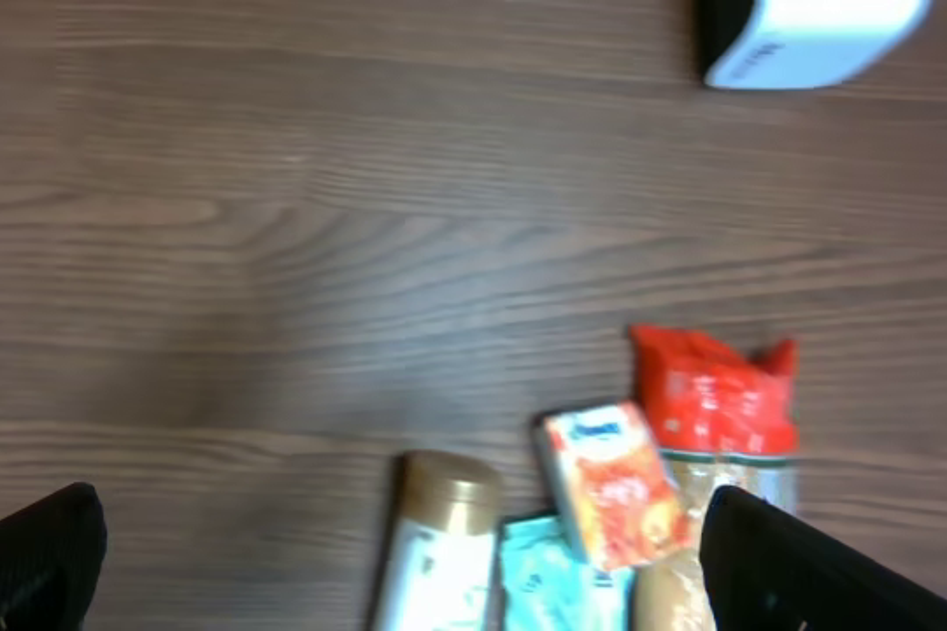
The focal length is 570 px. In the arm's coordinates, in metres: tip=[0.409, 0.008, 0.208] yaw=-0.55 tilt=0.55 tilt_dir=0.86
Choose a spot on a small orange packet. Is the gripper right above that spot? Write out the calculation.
Small orange packet: at (609, 481)
Spot straight below the gripper: (353, 414)
Offset right in the picture ≈ 0.126 m
Offset up in the picture ≈ -0.029 m
Picture right, in the arm's axes = (cos(yaw), sin(yaw)) = (cos(-0.55), sin(-0.55)) = (0.853, -0.523)
Picture up, in the arm's axes = (-sin(yaw), cos(yaw)) = (0.523, 0.853)
Move = offset right · picture right + offset up · picture up = 0.126 · (0.853, -0.523) + (-0.029) · (0.523, 0.853) = (0.092, -0.091) m
Target = tip + move = (0.409, 0.008) + (0.092, -0.091) = (0.501, -0.083) m
Distance to move = √(0.092² + (-0.091)²) = 0.129 m
Lined up (within 0.02 m)? 0.129 ≥ 0.02, so no
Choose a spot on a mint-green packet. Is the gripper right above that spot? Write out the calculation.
Mint-green packet: at (565, 596)
Spot straight below the gripper: (353, 414)
Offset right in the picture ≈ 0.107 m
Offset up in the picture ≈ -0.089 m
Picture right, in the arm's axes = (cos(yaw), sin(yaw)) = (cos(-0.55), sin(-0.55)) = (0.853, -0.523)
Picture up, in the arm's axes = (-sin(yaw), cos(yaw)) = (0.523, 0.853)
Move = offset right · picture right + offset up · picture up = 0.107 · (0.853, -0.523) + (-0.089) · (0.523, 0.853) = (0.045, -0.132) m
Target = tip + move = (0.409, 0.008) + (0.045, -0.132) = (0.454, -0.124) m
Distance to move = √(0.045² + (-0.132)²) = 0.139 m
Lined up (within 0.02 m)? 0.139 ≥ 0.02, so no
